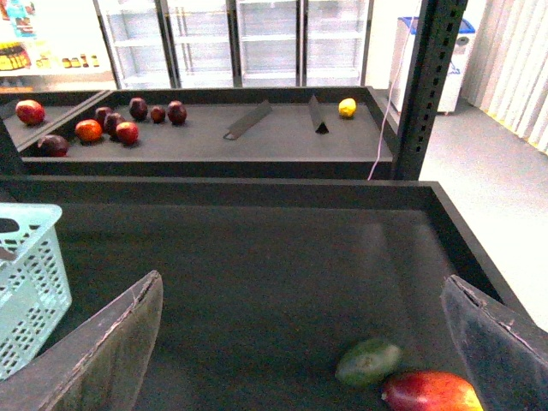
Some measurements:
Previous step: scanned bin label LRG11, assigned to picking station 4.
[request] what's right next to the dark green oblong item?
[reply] A red fruit with some orange on it is next to it.
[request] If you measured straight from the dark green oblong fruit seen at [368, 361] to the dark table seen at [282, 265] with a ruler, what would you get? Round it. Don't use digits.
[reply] twenty-seven centimetres
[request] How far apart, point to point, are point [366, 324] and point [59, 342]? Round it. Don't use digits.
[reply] fifty-five centimetres
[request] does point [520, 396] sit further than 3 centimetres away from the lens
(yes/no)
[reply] yes
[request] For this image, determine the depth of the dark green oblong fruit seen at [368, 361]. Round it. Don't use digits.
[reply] forty-six centimetres
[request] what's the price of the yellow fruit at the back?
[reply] Can't tell, no readable price for it is visible in the photo.
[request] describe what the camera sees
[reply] A store-like scene with dark display surfaces holding scattered fruit, a pale perforated basket on the left, shelves in the background and two gripper fingers at the edges.
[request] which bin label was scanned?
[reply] LRG11
